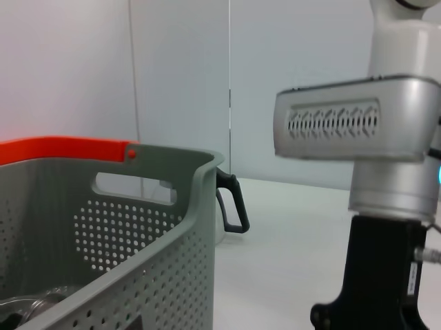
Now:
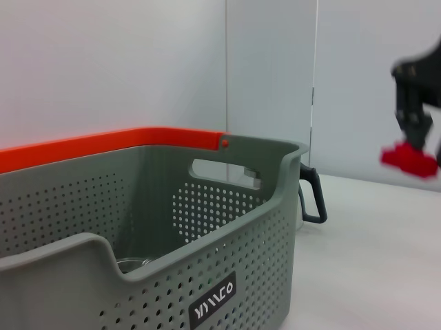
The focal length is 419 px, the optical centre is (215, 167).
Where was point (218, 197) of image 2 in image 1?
[127, 215]
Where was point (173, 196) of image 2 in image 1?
[75, 217]
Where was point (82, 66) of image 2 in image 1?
out of view
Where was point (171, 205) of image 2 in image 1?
[72, 227]
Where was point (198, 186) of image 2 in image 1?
[104, 204]
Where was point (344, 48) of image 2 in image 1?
[258, 49]
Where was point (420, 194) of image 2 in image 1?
[337, 194]
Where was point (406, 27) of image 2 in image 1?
[318, 28]
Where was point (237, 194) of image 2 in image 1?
[149, 211]
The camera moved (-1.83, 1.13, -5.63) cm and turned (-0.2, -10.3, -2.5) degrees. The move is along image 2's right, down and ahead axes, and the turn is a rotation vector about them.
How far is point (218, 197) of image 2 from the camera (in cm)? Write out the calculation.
Same point in image 1: (127, 215)
Lens distortion: small
With the camera's turn undone = (127, 215) rotated by (0.2, 10.3, 2.5) degrees = (202, 210)
Parallax in x = 202 - 218 = -16 px
Pixels from centre = 202 - 215 = -13 px
Depth = (focal length * move right - pixels from centre * move ahead) / parallax = (419 * (-1.83) - (-13) * (-5.63)) / (-16) = (-766.77 - 73.19) / (-16) = -839.96 / (-16) = 52.5 cm
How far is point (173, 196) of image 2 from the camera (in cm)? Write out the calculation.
Same point in image 1: (75, 217)
Lens distortion: small
With the camera's turn undone = (75, 217) rotated by (0.2, 10.3, 2.5) degrees = (153, 209)
Parallax in x = 153 - 173 = -20 px
Pixels from centre = 153 - 215 = -62 px
Depth = (focal length * move right - pixels from centre * move ahead) / parallax = (419 * (-1.83) - (-62) * (-5.63)) / (-20) = (-766.77 - 349.06) / (-20) = -1115.83 / (-20) = 55.8 cm
